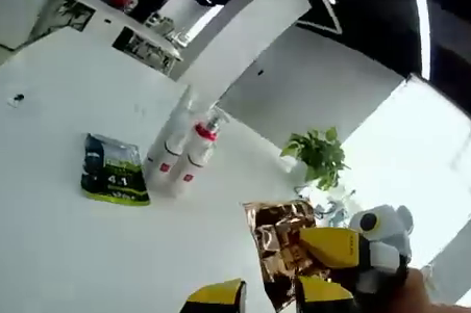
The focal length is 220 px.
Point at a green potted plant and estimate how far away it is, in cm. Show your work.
Position in the image: (318, 150)
Edge pixels: (307, 131), (321, 190)
Span in pixels = sqrt((321 - 307)^2 + (190 - 131)^2) = 61 px
True span ≈ 34.5 cm
Depth = focal length * true span / span in pixels = 220 * 34.5 / 61 = 124.4 cm
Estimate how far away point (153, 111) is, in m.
0.552
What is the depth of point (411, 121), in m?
2.175
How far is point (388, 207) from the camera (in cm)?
22.7
